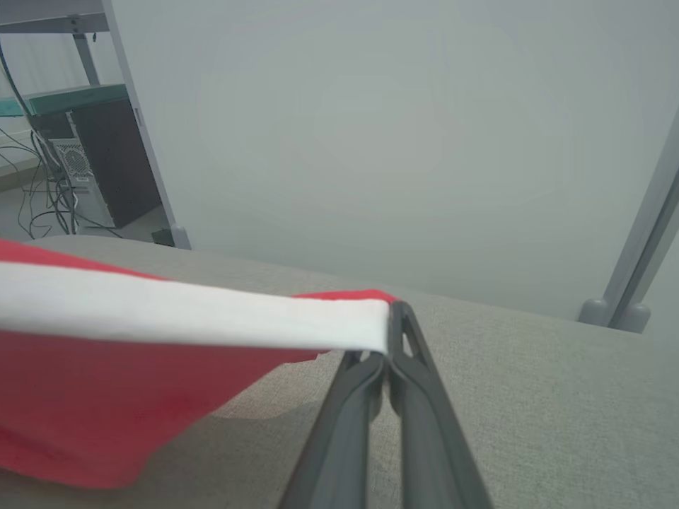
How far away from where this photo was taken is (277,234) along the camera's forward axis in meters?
0.79

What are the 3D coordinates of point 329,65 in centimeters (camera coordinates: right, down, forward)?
(-1.5, -30.1, 58.5)

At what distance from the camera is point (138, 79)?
0.76 metres

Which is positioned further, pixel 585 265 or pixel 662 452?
pixel 585 265

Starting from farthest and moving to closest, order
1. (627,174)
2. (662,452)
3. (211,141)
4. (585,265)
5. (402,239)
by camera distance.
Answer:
(211,141)
(402,239)
(585,265)
(627,174)
(662,452)

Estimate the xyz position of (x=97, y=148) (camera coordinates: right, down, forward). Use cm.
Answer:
(-87.9, -38.2, 139.7)

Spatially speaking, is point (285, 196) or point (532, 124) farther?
point (285, 196)

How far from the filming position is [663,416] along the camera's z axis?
21.4 cm

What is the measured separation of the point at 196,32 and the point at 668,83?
0.73 meters

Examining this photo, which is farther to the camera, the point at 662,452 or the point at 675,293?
the point at 675,293

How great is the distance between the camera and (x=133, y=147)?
1.58 metres

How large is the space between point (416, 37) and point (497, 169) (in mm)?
226

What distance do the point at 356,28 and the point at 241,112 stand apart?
0.27 m

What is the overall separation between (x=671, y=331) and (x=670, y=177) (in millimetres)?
279

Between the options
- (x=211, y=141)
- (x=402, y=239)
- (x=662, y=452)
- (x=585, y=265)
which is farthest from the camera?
(x=211, y=141)

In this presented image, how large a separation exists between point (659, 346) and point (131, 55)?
3.139 feet

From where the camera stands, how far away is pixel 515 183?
53.5 centimetres

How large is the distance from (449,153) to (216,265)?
0.39 metres

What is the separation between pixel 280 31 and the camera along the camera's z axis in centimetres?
59.5

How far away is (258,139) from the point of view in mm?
704

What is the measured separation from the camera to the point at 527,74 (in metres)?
0.47

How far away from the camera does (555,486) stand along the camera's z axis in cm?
17.9

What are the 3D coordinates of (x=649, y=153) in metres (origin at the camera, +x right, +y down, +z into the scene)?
(0.429, -0.144, 0.439)
